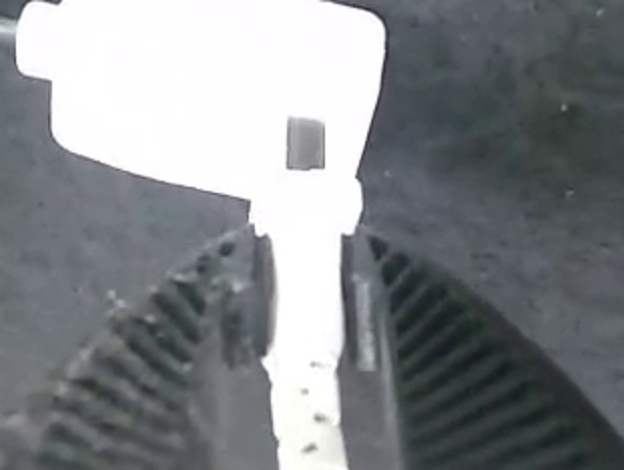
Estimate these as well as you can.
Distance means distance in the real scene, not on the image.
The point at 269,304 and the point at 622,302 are 7.7 centimetres apart.
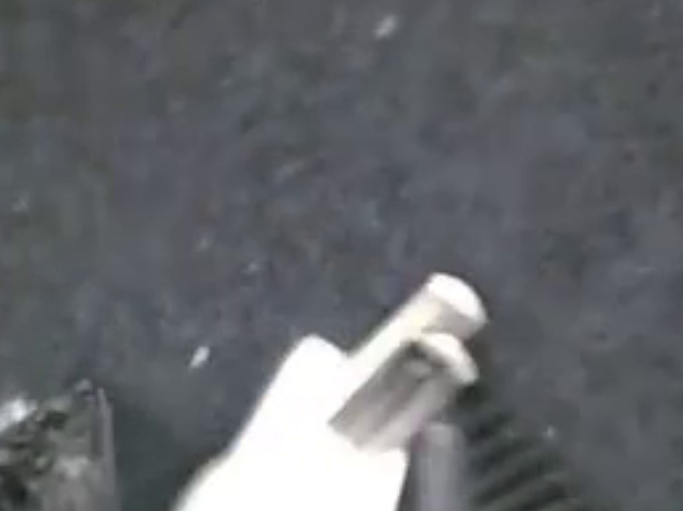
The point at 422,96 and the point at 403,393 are 2.9 centimetres apart.
